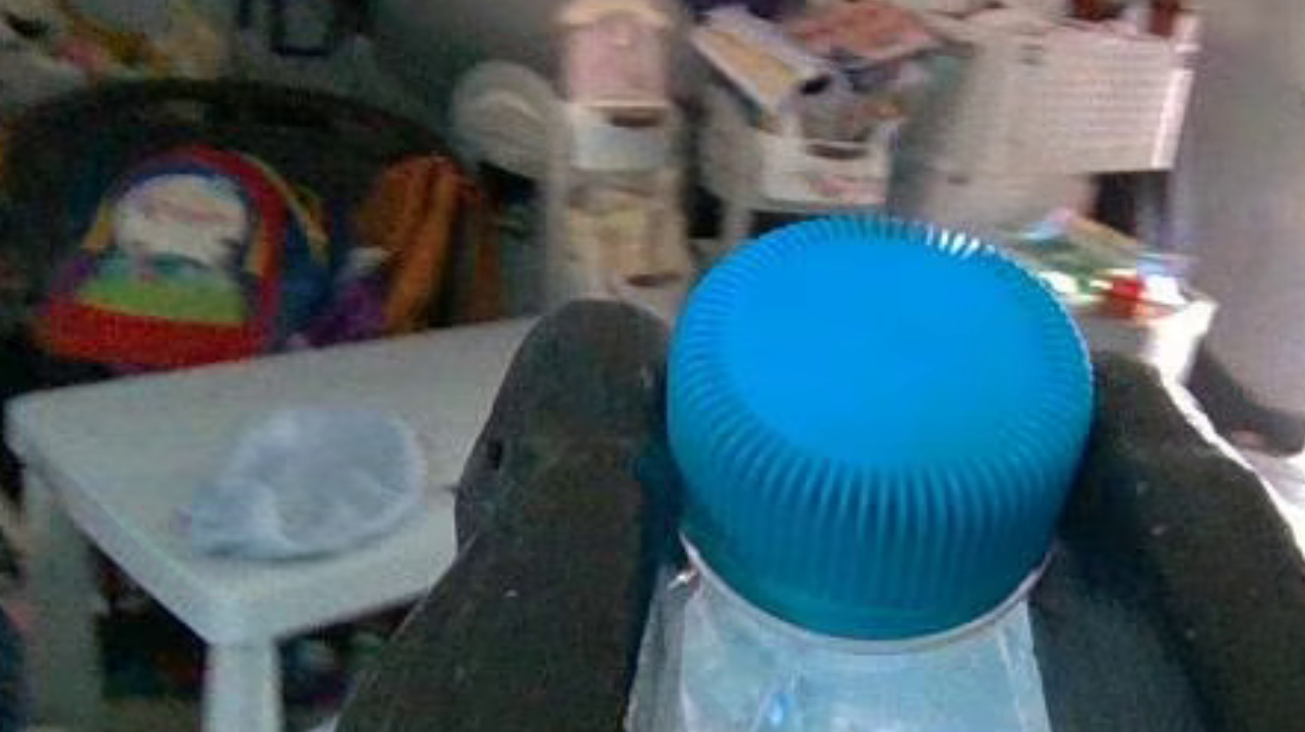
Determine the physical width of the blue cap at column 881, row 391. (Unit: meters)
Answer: Probably around 0.028 m.
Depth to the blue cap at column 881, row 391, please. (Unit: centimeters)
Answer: Around 8.0 cm.
